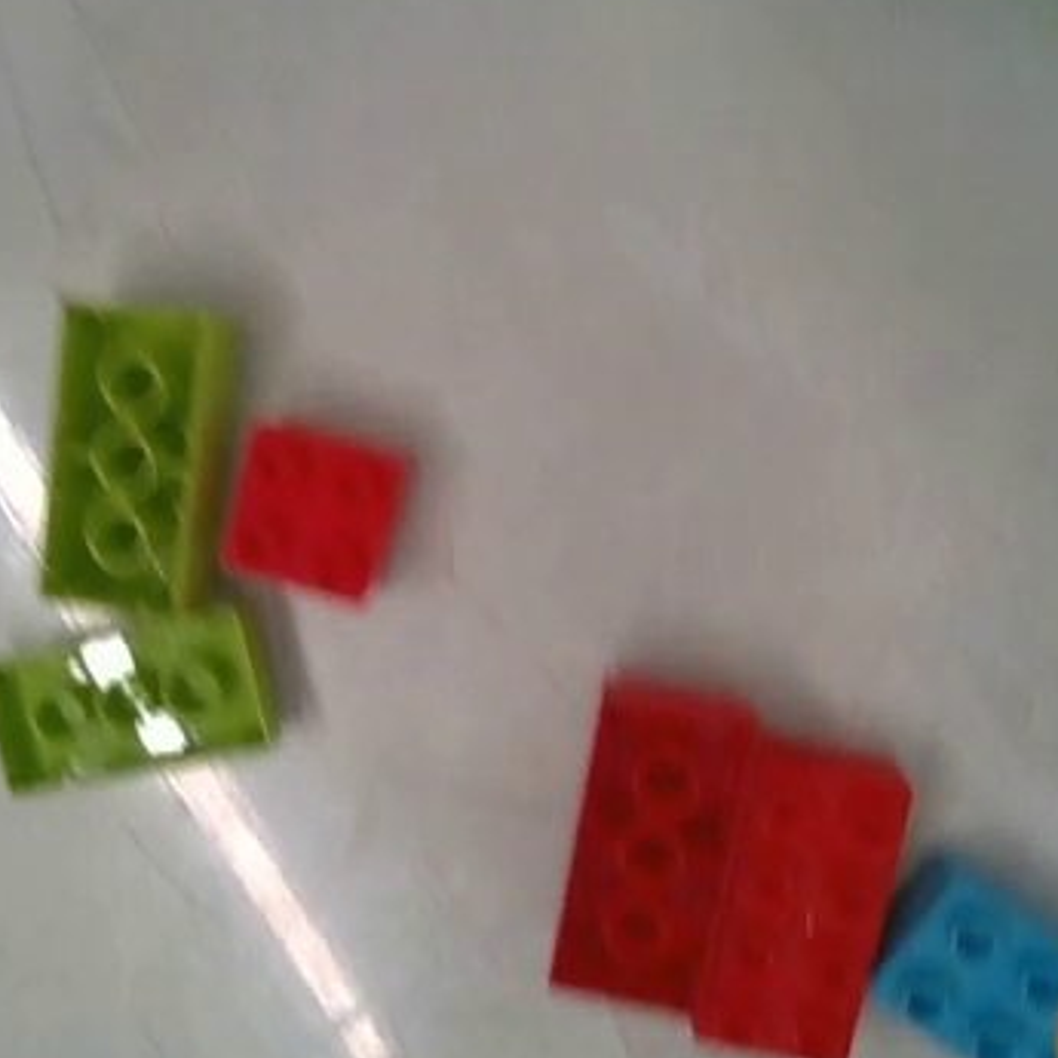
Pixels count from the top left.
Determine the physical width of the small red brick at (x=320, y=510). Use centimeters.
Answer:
3.4cm.
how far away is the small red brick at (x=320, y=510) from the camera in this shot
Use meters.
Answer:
0.245m.
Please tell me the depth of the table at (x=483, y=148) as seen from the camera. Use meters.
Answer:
0.248m.
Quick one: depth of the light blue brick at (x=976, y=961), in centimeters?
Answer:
23.5cm.
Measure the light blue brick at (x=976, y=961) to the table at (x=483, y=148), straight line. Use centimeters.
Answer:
19.0cm.
